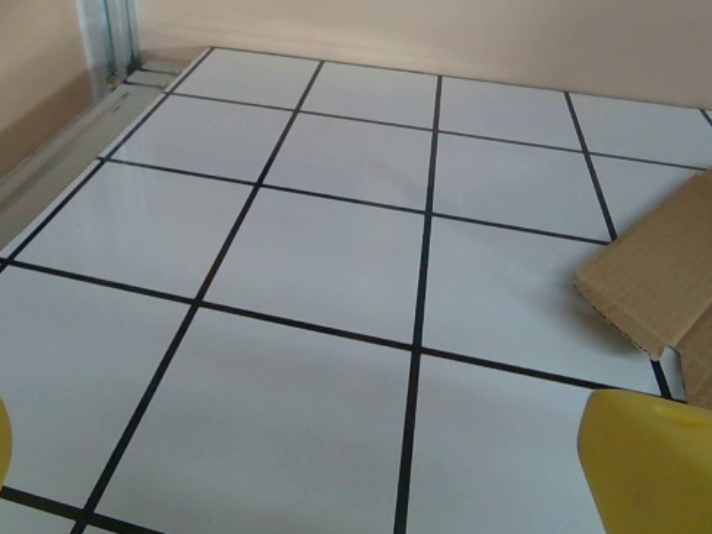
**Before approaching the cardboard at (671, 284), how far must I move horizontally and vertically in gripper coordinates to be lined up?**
18.2 centimeters right and 8.1 centimeters down

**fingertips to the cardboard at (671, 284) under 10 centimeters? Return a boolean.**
False

